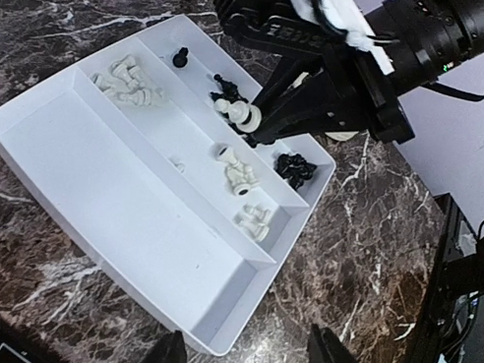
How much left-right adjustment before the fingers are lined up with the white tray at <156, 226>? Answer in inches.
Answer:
3.0 left
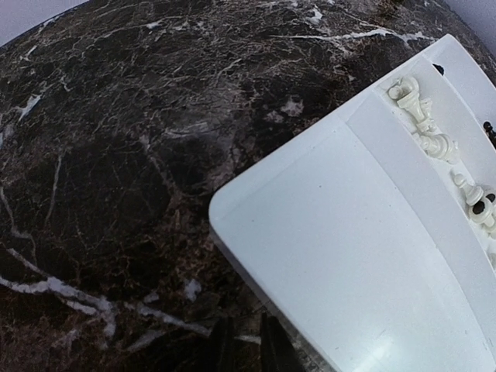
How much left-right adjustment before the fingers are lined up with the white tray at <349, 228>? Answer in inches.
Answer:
2.0 right
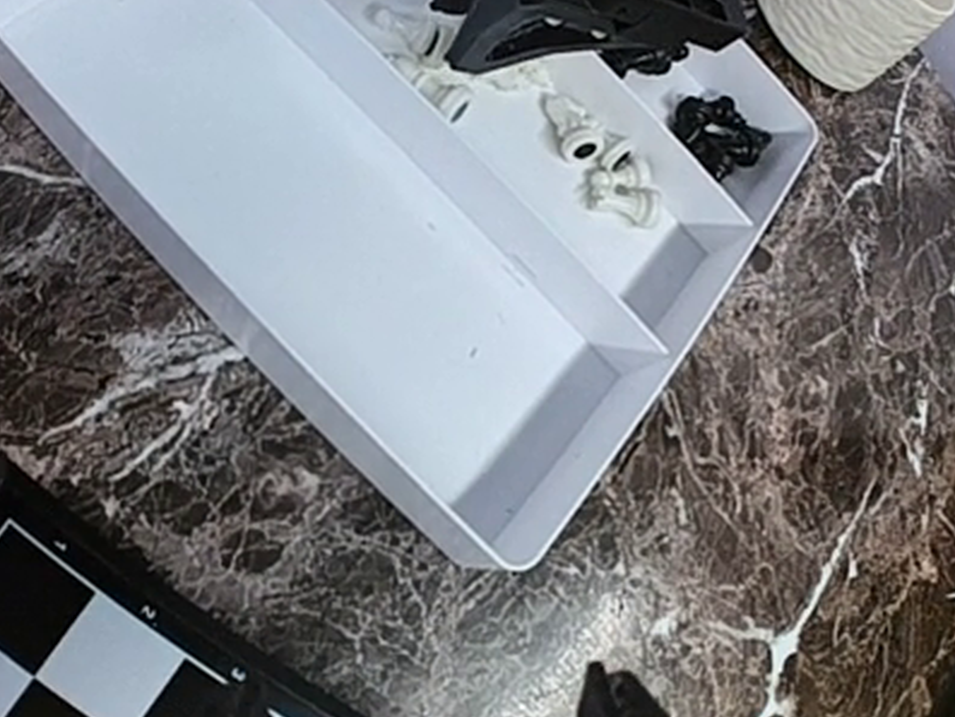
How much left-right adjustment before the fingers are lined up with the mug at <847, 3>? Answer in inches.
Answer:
9.1 right
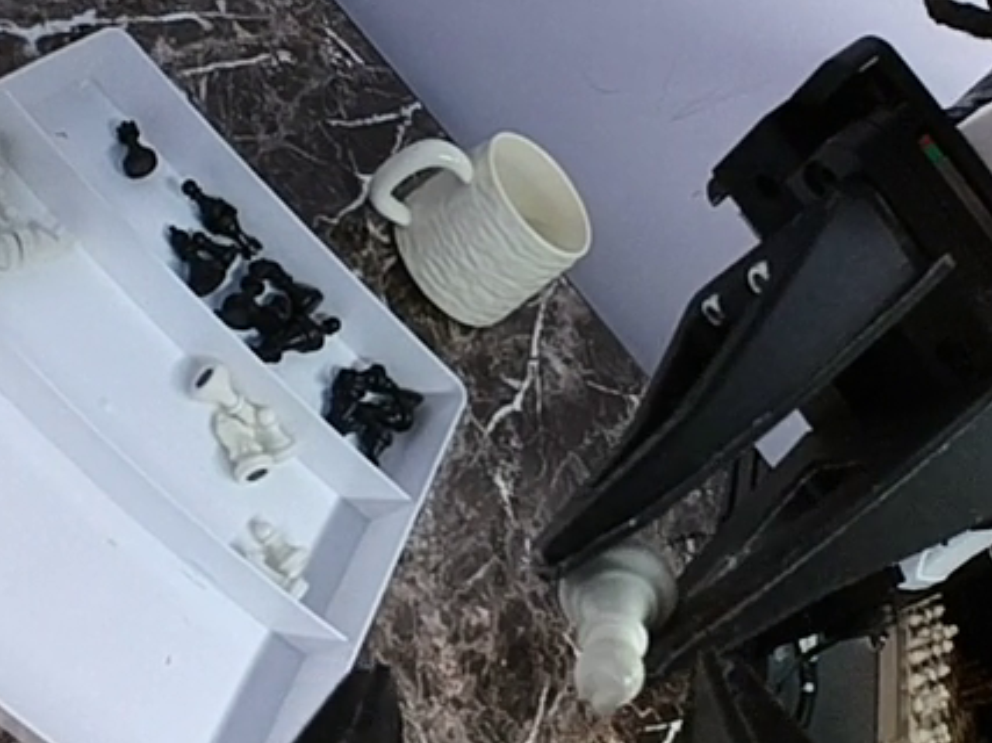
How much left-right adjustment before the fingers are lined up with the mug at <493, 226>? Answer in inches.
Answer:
1.0 left
